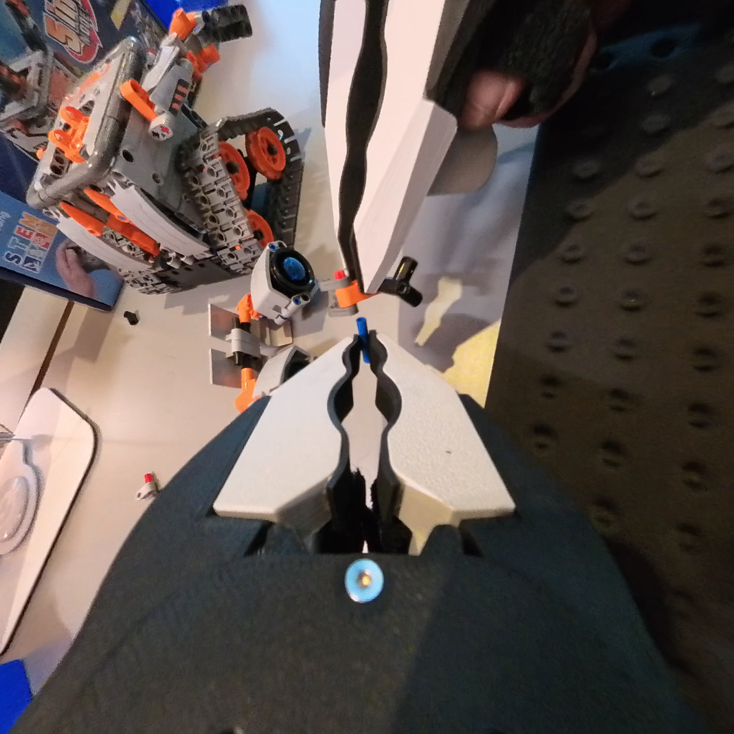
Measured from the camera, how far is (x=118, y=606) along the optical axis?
0.163ft

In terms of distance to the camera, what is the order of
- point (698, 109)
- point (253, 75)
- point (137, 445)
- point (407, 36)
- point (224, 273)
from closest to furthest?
point (407, 36) → point (698, 109) → point (224, 273) → point (137, 445) → point (253, 75)

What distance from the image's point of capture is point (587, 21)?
89 mm

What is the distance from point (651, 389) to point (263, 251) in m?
0.213

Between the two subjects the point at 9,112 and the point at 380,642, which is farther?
the point at 9,112

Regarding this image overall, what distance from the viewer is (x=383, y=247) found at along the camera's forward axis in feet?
0.378

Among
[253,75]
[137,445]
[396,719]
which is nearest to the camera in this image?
[396,719]

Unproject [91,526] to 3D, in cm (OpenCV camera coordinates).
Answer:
(-24.3, 14.1, 27.2)

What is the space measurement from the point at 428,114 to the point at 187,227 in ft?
0.677

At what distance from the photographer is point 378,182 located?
0.104 m

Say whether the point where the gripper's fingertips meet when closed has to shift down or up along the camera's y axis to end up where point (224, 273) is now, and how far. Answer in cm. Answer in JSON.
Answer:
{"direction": "up", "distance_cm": 6.1}

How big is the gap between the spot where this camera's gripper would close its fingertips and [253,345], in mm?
96

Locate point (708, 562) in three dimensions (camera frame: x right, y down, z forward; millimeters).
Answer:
(115, 66, 104)

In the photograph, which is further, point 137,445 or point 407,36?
point 137,445

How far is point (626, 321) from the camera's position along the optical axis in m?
0.129

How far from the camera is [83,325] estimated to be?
364mm

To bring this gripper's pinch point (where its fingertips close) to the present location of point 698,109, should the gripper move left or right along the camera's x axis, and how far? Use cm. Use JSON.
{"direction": "right", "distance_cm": 14.7}

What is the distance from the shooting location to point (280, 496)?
0.066m

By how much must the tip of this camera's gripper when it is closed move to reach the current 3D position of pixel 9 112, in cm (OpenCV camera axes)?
(-29.5, -19.4, 10.2)

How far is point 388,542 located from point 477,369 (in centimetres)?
10.1

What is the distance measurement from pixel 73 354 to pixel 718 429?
20.85 inches

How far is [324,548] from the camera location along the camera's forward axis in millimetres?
170

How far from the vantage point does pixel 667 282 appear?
4.98 inches

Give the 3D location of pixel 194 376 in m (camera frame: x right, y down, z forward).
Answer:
(-0.147, 0.008, 0.263)

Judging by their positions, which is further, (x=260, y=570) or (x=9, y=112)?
(x=9, y=112)

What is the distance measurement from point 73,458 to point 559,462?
1.343 feet

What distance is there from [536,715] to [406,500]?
3.6cm
